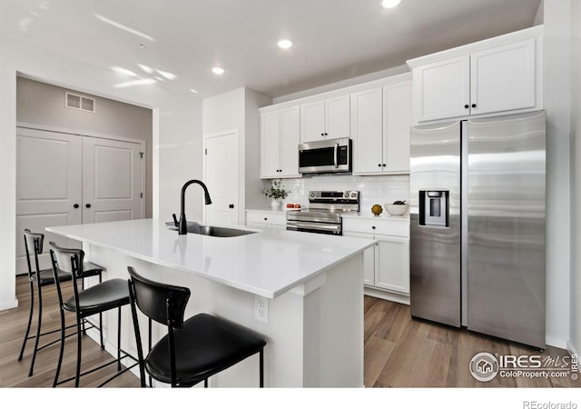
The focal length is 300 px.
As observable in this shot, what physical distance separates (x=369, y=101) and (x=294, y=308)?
9.67 ft

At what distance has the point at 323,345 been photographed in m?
1.35

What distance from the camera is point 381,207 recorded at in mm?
3568

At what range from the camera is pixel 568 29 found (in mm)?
2191

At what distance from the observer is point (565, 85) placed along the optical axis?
87.4 inches

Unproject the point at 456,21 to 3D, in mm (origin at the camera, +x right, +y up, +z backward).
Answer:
(1458, 1610, -2639)

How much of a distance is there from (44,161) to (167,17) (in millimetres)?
2952

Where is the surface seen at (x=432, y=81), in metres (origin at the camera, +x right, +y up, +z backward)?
(1.28, 1.11, -2.69)

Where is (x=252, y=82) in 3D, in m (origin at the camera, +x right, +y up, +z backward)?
(-0.52, 1.68, -4.13)

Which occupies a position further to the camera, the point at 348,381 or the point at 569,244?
the point at 569,244

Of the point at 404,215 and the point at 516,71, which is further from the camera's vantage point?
the point at 404,215

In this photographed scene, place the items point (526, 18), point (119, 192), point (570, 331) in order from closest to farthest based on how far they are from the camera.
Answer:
point (570, 331) → point (526, 18) → point (119, 192)

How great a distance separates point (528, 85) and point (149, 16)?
313 centimetres

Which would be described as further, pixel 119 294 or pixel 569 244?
pixel 569 244

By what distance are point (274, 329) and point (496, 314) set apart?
6.49 feet

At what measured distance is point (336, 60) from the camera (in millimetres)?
3428

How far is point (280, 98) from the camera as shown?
4.80m

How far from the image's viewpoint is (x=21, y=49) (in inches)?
117

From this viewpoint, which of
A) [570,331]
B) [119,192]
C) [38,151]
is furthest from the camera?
[119,192]

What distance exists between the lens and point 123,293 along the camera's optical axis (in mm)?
1773

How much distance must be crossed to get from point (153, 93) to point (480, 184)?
4.01 m

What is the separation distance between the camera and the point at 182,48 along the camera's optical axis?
125 inches

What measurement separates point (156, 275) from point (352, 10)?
8.28 feet
